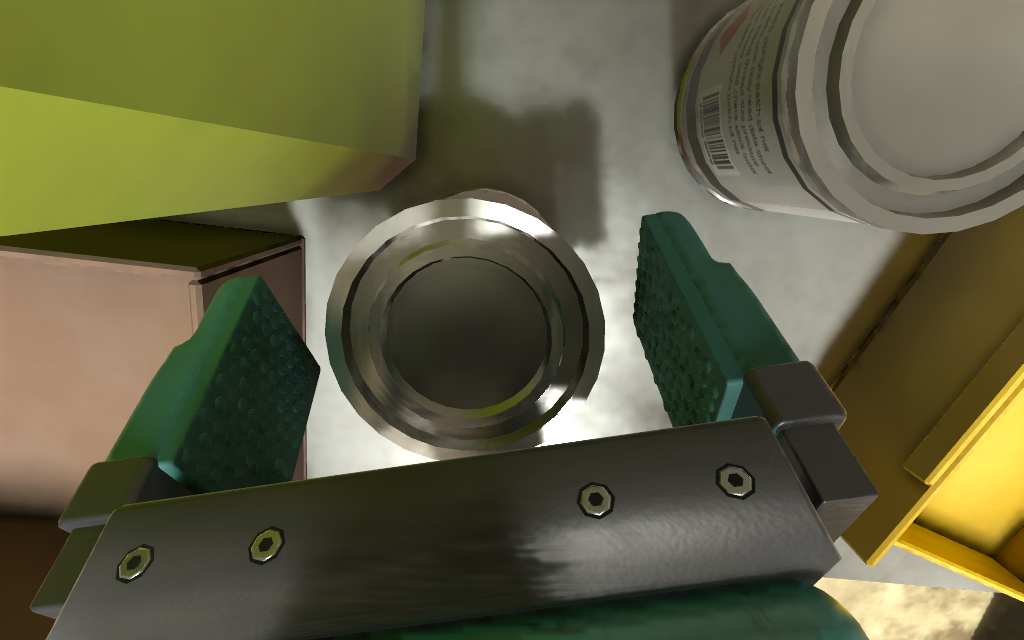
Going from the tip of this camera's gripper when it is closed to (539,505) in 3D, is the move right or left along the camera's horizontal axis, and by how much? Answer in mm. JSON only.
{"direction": "right", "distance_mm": 17}

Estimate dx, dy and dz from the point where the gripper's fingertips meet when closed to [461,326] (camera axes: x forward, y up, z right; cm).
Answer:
(-0.1, -0.7, 0.0)

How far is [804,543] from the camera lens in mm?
54

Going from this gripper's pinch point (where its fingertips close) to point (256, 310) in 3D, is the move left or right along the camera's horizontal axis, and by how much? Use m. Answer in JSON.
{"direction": "left", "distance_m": 0.048}

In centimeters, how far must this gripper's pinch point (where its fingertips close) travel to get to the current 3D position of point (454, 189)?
9.7

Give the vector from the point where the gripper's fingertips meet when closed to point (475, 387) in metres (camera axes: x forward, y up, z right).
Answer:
(0.004, -0.025, 0.003)

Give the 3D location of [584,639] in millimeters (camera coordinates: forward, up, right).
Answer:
(50, -34, 8)

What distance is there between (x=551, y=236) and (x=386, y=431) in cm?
7.1

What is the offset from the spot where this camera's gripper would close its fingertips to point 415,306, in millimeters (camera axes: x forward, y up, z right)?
(-3, -2, -13)

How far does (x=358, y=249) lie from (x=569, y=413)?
0.071 meters

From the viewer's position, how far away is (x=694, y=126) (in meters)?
0.186

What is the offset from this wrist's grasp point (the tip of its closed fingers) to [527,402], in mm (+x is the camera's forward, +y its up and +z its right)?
(2, -29, 18)

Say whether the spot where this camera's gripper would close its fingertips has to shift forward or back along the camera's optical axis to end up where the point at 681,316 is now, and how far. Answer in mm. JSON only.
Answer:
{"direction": "back", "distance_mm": 33}

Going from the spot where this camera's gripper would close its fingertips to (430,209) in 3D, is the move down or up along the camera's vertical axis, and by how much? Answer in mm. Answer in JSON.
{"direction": "up", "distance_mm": 22}

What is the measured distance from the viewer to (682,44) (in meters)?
0.196

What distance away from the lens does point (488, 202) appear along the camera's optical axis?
116mm

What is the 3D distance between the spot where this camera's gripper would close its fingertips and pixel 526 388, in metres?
0.031

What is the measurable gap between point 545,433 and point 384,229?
0.070 m

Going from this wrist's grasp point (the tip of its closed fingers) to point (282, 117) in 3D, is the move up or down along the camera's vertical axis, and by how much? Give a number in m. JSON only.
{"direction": "up", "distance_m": 0.027}

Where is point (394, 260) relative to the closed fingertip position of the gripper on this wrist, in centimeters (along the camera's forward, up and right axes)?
(-0.7, 1.0, -1.7)
